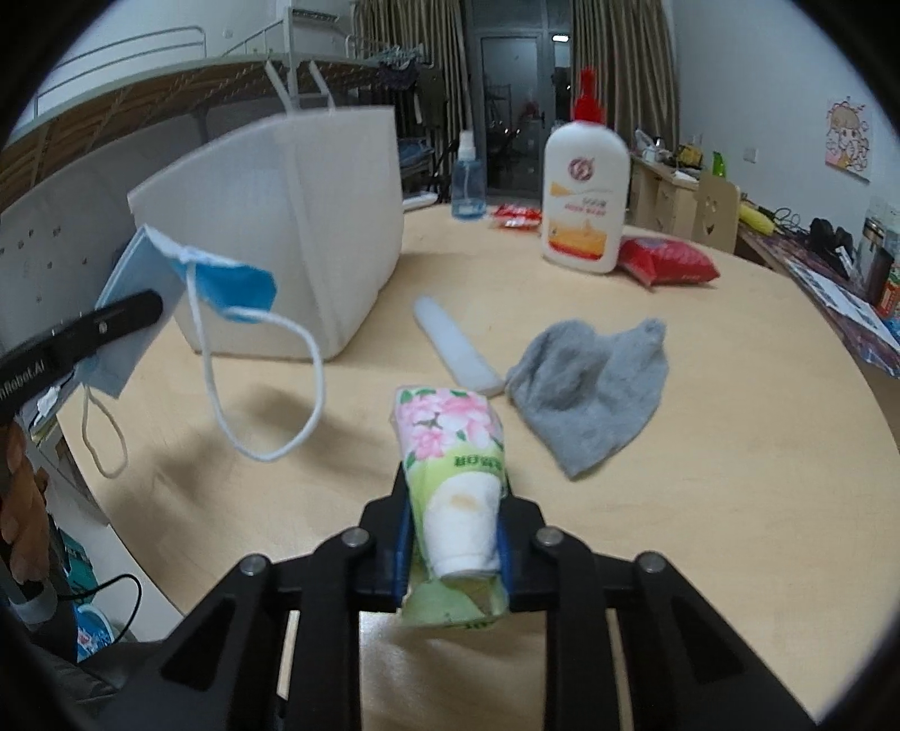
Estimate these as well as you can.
* **farther from camera (the white tube at column 456, row 349 vs the grey cloth at column 591, row 388):** white tube
* **the floral tissue pack at column 450, row 445 z-depth (millimeters):** 100
* **the lotion bottle at column 585, row 197 z-depth (millimeters):** 258
* **the white tube at column 456, row 349–the lotion bottle at column 585, row 197 distance (millimeters):** 190
* **the floral tissue pack at column 450, row 445 to the grey cloth at column 591, row 388 straight line (millimeters):** 95
